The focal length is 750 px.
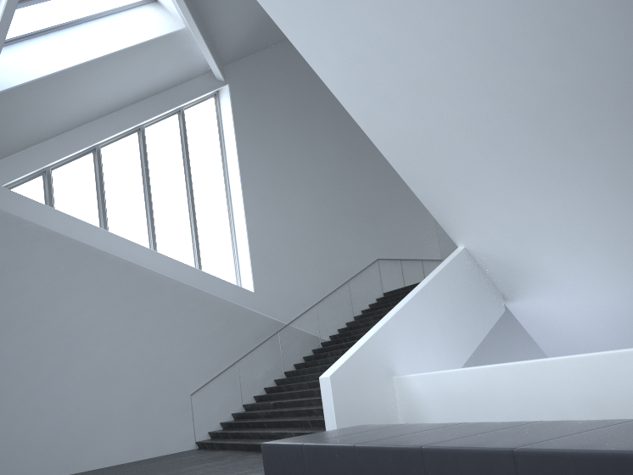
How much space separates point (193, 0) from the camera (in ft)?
57.3

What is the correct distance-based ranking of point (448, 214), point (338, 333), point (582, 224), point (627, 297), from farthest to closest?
1. point (338, 333)
2. point (448, 214)
3. point (627, 297)
4. point (582, 224)

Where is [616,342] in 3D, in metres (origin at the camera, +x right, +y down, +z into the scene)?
(6.73, 2.35, 16.58)

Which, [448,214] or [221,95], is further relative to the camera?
[221,95]

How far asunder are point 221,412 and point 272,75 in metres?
9.94

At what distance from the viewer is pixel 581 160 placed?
11494 millimetres

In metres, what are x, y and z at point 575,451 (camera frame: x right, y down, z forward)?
(1.72, 1.42, 4.89)

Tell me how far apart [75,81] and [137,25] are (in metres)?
2.21

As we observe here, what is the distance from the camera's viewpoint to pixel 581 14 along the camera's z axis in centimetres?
898

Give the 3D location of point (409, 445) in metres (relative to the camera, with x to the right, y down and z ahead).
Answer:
(0.82, 1.85, 6.60)

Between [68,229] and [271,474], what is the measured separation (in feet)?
31.8

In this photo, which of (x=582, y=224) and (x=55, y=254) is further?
(x=55, y=254)

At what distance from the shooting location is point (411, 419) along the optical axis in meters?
13.0

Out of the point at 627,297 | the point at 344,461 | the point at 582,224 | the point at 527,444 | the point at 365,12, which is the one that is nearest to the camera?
the point at 527,444

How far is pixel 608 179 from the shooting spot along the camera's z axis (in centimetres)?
1149

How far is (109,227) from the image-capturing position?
718 inches

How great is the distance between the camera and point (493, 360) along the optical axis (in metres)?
23.9

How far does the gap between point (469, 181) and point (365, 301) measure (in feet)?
30.9

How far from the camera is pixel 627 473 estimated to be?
14.8 ft

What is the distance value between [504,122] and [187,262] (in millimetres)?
10252

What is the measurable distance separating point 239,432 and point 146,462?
2.03 meters

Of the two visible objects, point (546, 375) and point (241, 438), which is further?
point (241, 438)

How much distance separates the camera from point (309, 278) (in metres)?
21.6
